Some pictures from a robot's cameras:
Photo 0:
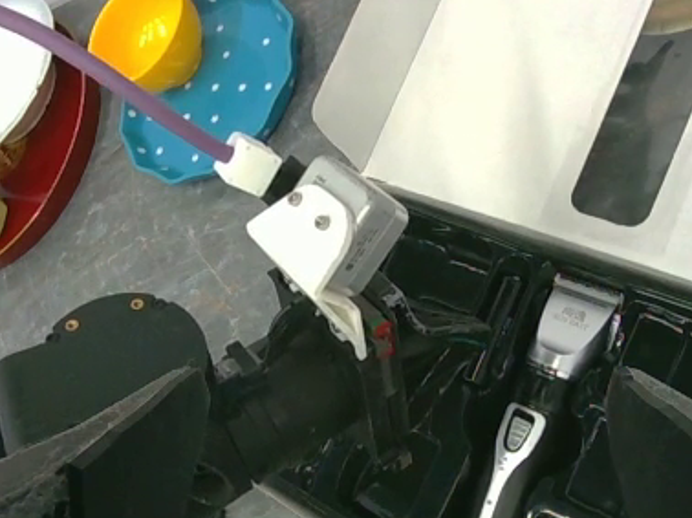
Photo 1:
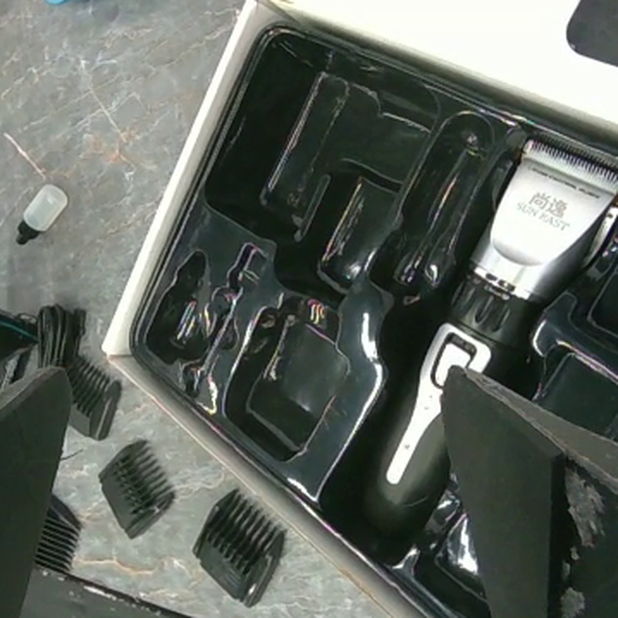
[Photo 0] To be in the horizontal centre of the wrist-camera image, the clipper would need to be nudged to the left.
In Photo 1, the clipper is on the right.
